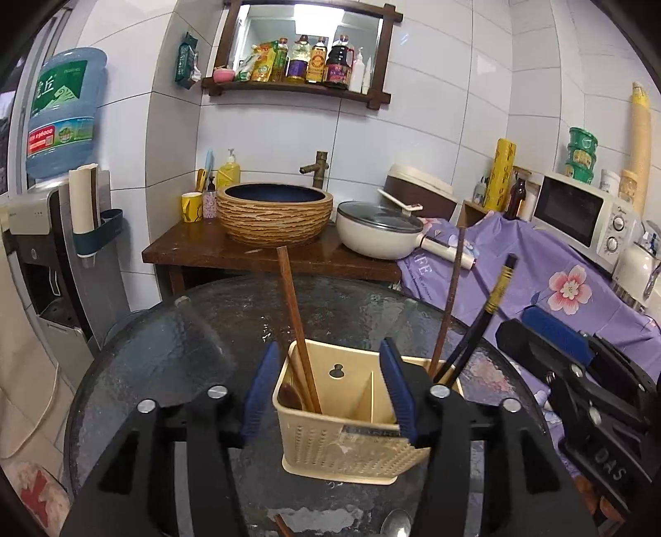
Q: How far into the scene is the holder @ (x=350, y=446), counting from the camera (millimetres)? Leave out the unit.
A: 162
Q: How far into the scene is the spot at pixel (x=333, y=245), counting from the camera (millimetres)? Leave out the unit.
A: 821
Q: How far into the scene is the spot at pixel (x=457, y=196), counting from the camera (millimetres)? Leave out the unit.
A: 1113
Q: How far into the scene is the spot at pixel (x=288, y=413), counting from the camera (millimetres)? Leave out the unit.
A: 144
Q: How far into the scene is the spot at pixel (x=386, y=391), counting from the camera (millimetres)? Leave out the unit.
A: 216
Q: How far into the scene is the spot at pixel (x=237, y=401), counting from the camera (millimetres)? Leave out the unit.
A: 75
